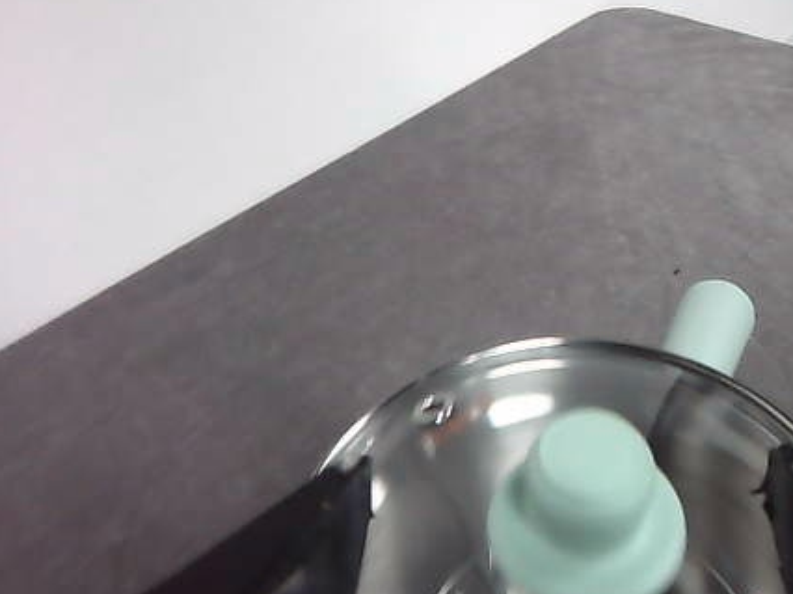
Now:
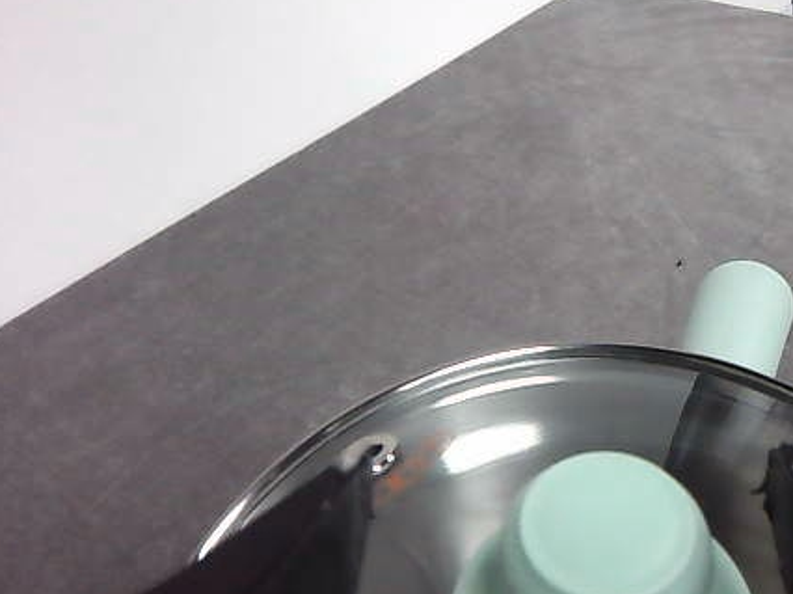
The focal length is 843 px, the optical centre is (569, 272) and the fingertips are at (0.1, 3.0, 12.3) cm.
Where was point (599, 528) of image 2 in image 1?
[587, 456]
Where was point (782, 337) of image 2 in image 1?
[742, 344]
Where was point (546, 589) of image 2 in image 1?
[552, 487]
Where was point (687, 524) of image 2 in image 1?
[640, 456]
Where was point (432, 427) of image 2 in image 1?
[477, 393]
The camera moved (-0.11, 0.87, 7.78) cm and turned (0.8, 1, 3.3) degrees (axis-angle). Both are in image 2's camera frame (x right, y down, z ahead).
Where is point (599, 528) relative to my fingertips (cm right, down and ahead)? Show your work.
Same point in image 1: (587, 456)
Lens distortion: small
Corrected for the turn = (587, 456) rotated by (-0.8, -1, -3.3) degrees = (583, 467)
Parallax in y = 467 - 528 = -61 px
Pixels from centre = 467 - 272 = 195 px
Depth = (focal length * move down - pixels from centre * move ahead) / parallax = (843 * 0.87 - 195 * 7.78) / (-61) = (733.41 - 1517.1) / (-61) = -783.69 / (-61) = 12.8 cm
Right of the camera = (x - centre x) * depth / focal length = (599 - 569) * 12.8 / 843 = 0.5 cm
Down from the camera = (y - centre y) * depth / focal length = (528 - 272) * 12.8 / 843 = 3.9 cm
From the fingertips = (right, down, depth) - fingertips = (0.5, 3.9, 12.8) - (0.1, 3.0, 12.3) = (0.4, 0.9, 0.5) cm
Is that point where the fingertips would close? maybe
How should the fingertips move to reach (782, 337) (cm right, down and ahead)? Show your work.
Same point in image 1: (742, 344)
Lens distortion: small
Corrected for the turn = (742, 344) rotated by (-0.8, -1, -3.3) degrees = (731, 346)
Parallax in x = 731 - 782 = -51 px
Pixels from centre = 731 - 569 = 162 px
Depth = (focal length * move right - pixels from centre * move ahead) / parallax = (843 * (-0.11) - 162 * 7.78) / (-51) = (-92.73 - 1260.36) / (-51) = -1353.09 / (-51) = 26.5 cm
Right of the camera = (x - centre x) * depth / focal length = (782 - 569) * 26.5 / 843 = 6.7 cm
Down from the camera = (y - centre y) * depth / focal length = (337 - 272) * 26.5 / 843 = 2.0 cm
From the fingertips = (right, down, depth) - fingertips = (6.7, 2.0, 26.5) - (0.1, 3.0, 12.3) = (6.6, -1.0, 14.2) cm
Is that point where the fingertips would close? no
